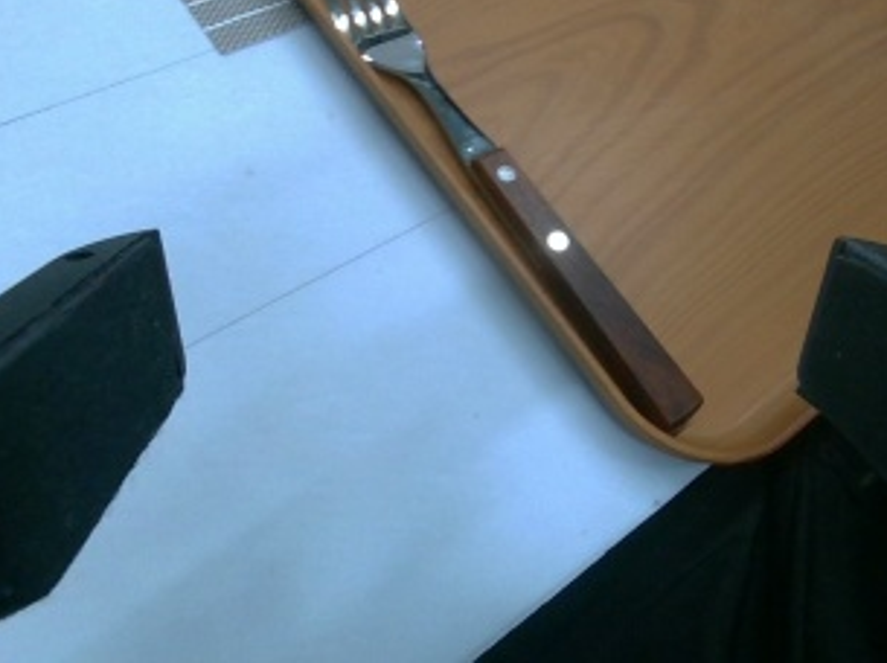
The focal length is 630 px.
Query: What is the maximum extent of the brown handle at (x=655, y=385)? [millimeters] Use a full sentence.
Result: Measured along its longest side, the brown handle at (x=655, y=385) is about 100 mm.
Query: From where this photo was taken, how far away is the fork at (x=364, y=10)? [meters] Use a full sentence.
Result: The fork at (x=364, y=10) has a depth from the camera of 0.222 m.
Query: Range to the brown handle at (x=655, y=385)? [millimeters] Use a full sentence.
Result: Along the camera's viewing axis, the brown handle at (x=655, y=385) is 178 mm out.
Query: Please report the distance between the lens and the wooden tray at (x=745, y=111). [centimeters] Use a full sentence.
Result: Along the camera's viewing axis, the wooden tray at (x=745, y=111) is 23.2 cm out.
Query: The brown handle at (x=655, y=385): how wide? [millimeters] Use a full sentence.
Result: The physical width of the brown handle at (x=655, y=385) comes out to 15 mm.
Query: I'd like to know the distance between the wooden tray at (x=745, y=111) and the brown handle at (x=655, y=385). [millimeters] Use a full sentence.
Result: Measured in 3D, the distance from the wooden tray at (x=745, y=111) to the brown handle at (x=655, y=385) is 121 mm.
